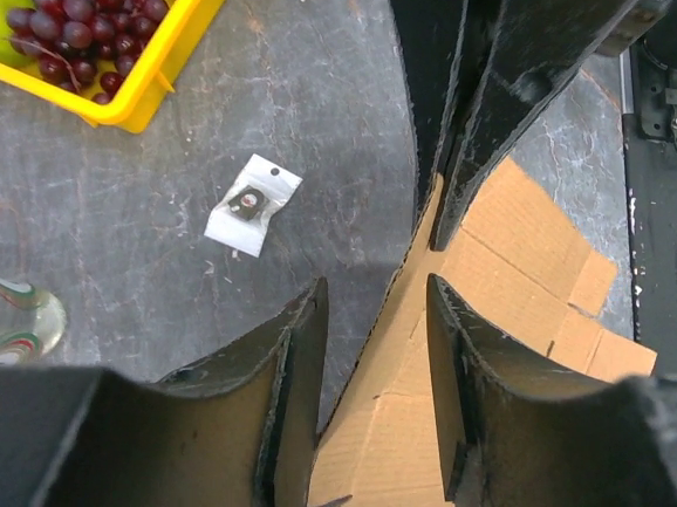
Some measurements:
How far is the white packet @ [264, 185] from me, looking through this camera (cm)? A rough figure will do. Depth: 41 centimeters.
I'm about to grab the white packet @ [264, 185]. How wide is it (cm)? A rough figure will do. The white packet @ [264, 185]: about 4 centimeters.
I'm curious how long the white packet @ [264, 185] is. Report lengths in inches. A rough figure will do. It measures roughly 3 inches.
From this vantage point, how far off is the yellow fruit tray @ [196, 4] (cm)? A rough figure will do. 39 centimeters or so.
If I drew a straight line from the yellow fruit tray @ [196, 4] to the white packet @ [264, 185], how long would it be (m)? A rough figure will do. Best guess: 0.17 meters.
